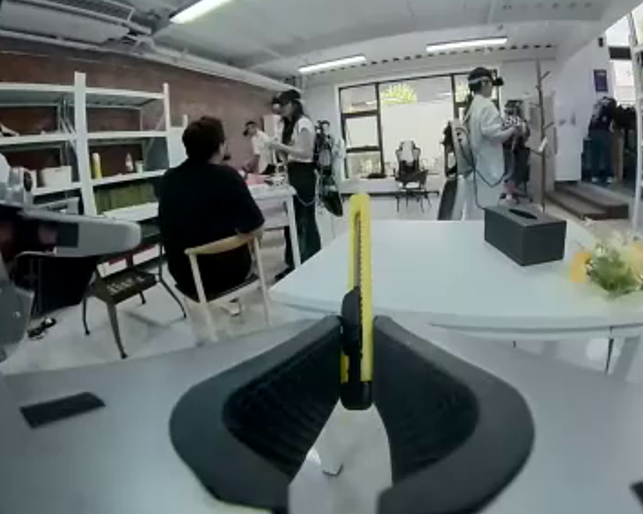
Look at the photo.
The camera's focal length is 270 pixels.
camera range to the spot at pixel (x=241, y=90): 4.34 metres
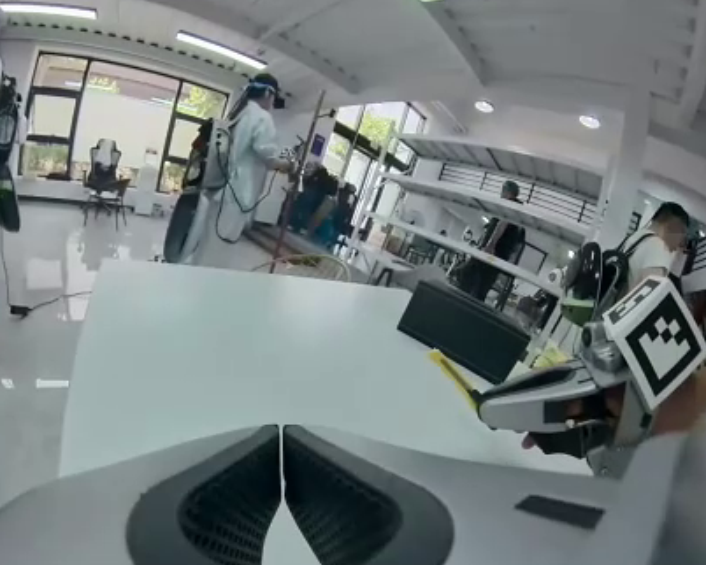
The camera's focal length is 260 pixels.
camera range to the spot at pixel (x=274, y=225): 5.29 metres
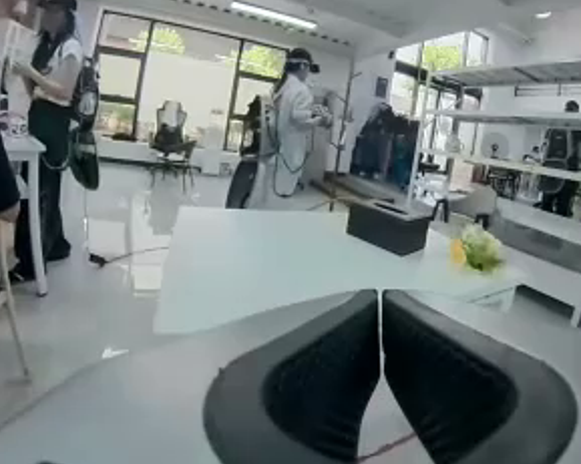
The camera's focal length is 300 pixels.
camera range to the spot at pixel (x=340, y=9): 3.29 metres
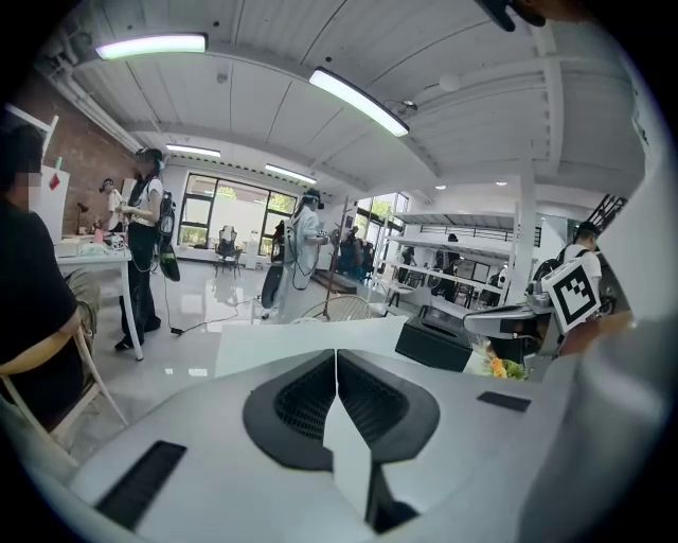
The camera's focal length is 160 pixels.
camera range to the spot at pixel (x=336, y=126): 1.92 metres
